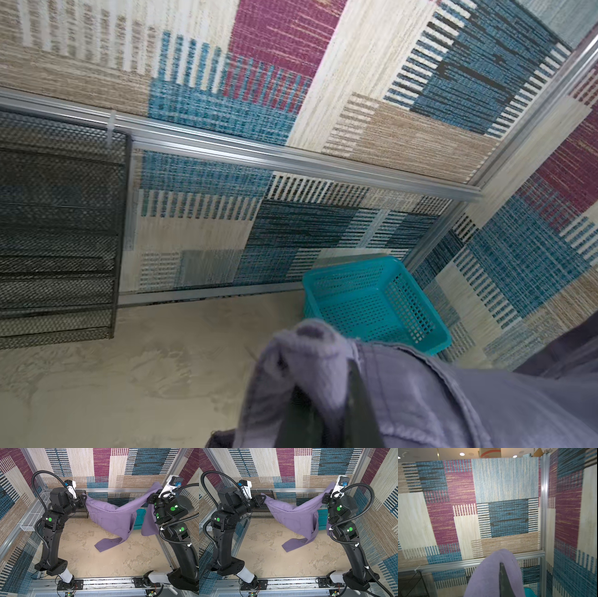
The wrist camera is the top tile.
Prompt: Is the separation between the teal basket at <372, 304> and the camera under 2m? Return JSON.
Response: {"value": true}

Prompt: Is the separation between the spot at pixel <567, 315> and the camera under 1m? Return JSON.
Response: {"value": true}

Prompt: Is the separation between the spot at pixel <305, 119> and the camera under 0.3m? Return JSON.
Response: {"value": false}

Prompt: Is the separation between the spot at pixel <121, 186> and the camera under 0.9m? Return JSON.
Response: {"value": true}

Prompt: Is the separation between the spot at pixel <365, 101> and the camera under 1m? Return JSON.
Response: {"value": true}

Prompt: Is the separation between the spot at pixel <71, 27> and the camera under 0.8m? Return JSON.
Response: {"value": true}

